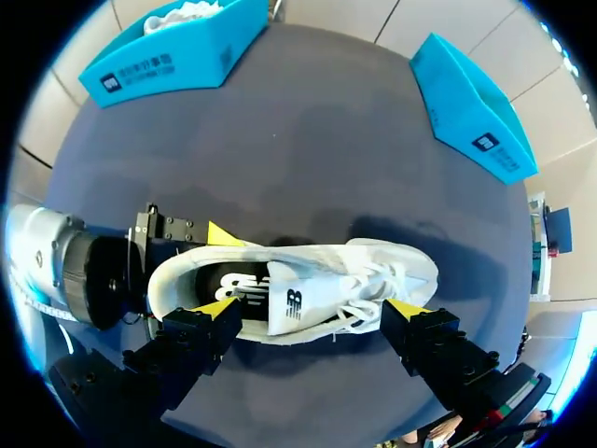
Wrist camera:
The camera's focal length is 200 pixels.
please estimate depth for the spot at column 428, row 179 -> 0.28 metres
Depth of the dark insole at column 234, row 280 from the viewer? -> 0.17 metres
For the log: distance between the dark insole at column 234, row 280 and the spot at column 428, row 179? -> 0.32 metres
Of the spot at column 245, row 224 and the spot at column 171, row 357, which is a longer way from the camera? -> The spot at column 245, row 224
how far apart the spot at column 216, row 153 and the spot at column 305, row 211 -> 0.14 metres
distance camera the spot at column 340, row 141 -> 0.26 metres
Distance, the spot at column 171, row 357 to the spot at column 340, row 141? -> 0.29 metres
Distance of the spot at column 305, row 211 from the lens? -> 0.24 metres
